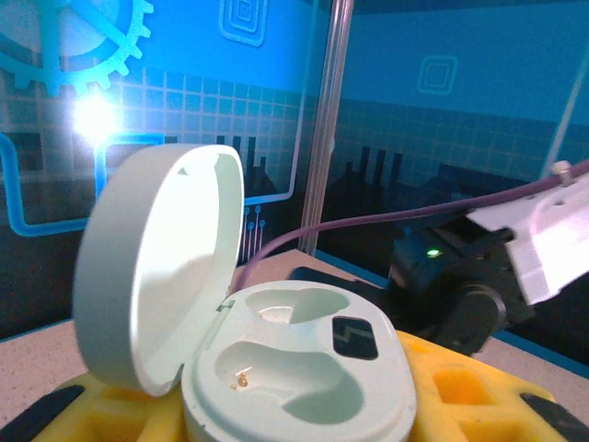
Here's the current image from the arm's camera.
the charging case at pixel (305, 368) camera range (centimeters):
6
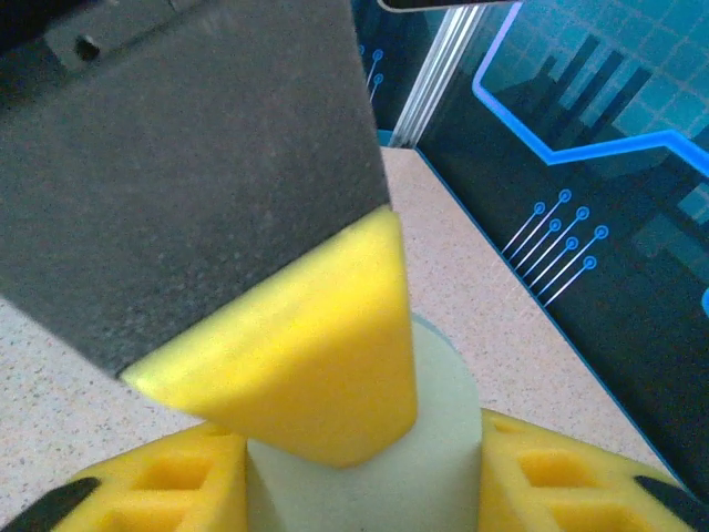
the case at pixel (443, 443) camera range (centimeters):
8
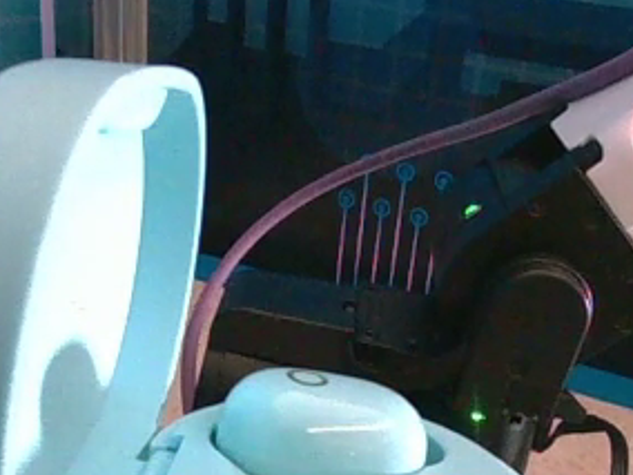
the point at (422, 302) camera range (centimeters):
33
